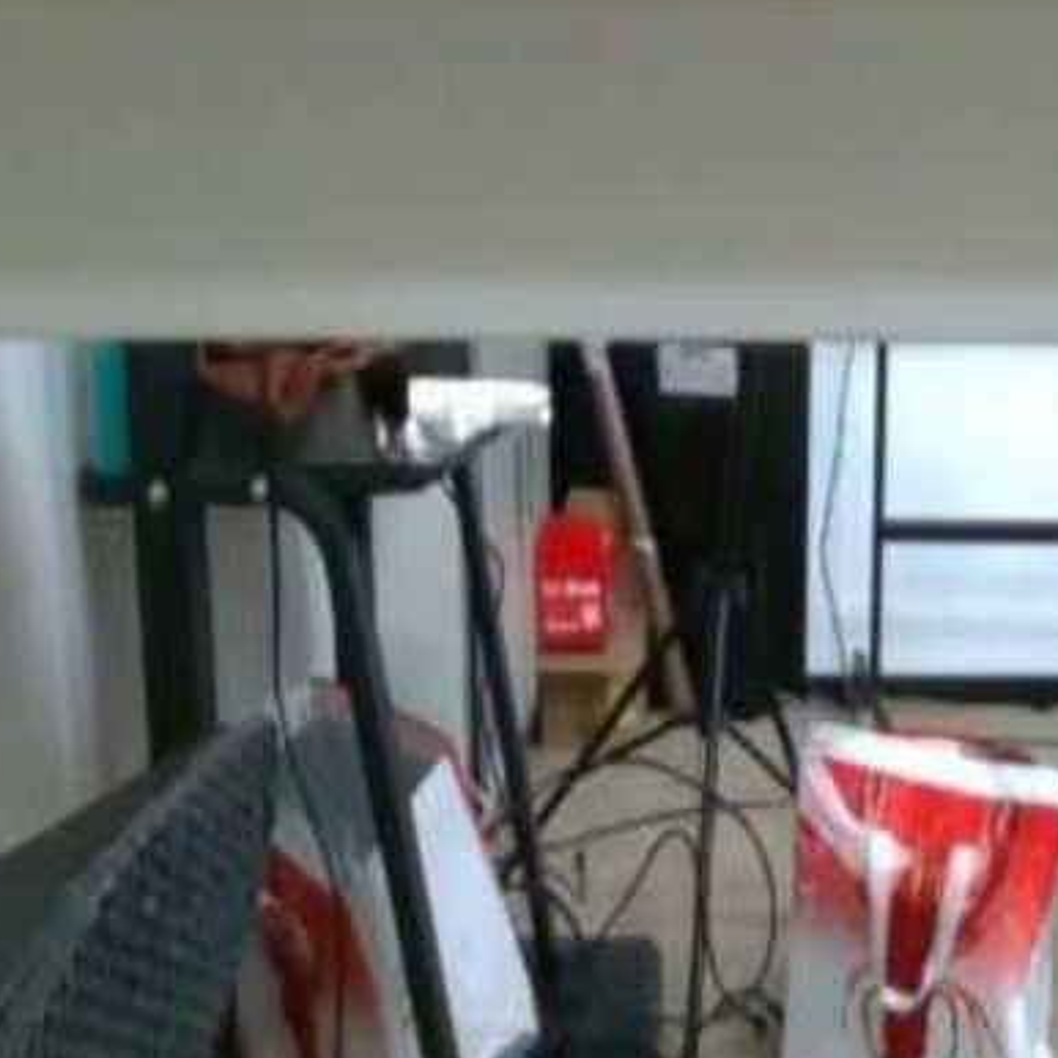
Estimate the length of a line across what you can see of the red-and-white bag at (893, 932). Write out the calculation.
Real size ≈ 28.1 cm
Opposite edges: (792, 925), (1049, 943)
Apparent size = √((1049 − 792)² + (943 − 925)²) = 258 px
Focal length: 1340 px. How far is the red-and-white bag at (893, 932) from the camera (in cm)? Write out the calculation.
Distance = focal length × real size / apparent size = 1340 × 28.1 / 258 = 145.9 cm
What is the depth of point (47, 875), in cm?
9.4
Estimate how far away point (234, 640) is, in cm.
129.5
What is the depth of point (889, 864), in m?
1.447
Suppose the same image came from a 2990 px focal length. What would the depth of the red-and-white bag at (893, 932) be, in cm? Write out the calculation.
Distance = focal length × real size / apparent size = 2990 × 28.1 / 258 = 325.7 cm
